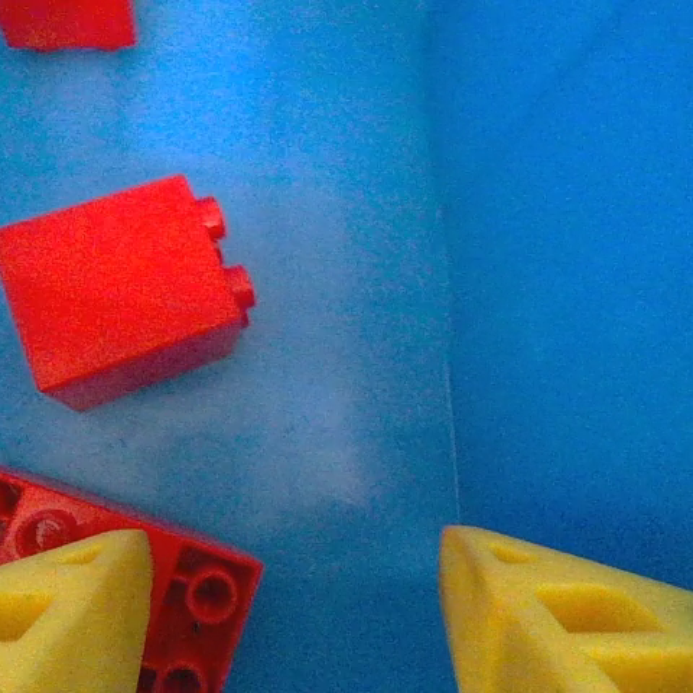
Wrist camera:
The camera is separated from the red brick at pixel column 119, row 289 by 10.5 centimetres.
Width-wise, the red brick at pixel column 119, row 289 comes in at 3.9 centimetres.
